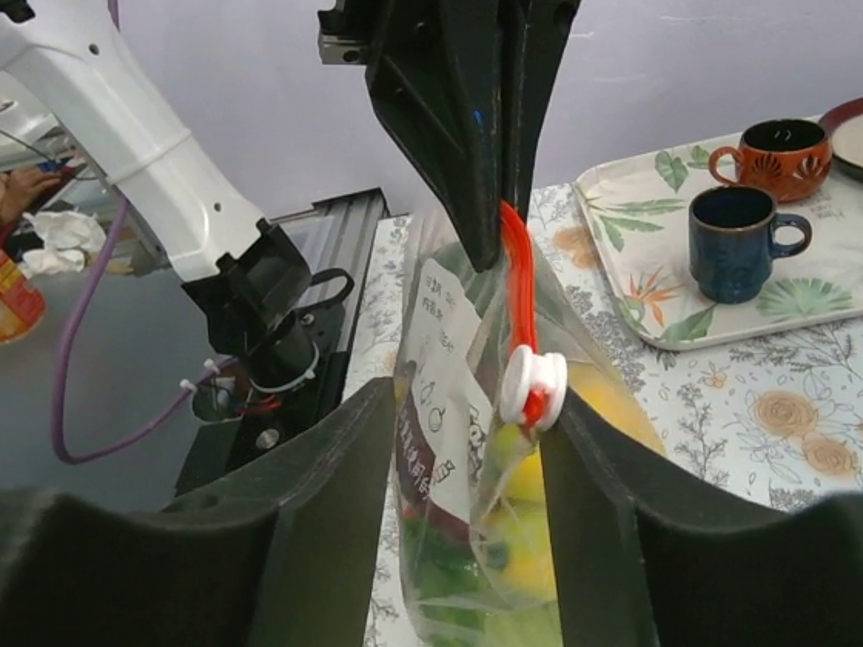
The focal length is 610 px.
**Suppose the robot spins its wrist half a turn around the camera's viewing axis. Would the white slider then appear left or right of the orange cup seen at (779, 156)?**
right

**Suppose the orange cup seen at (779, 156) and the white slider traded spots. Would the orange cup seen at (779, 156) then be nearer the camera than the white slider?**
yes

**Between the orange cup seen at (779, 156) and the white slider, which would max() with key set to pixel x return, the white slider or the orange cup seen at (779, 156)?**
the orange cup

**Compared with the white slider, does the orange cup seen at (779, 156) need the focus ring turned more toward minimum focus?**
no

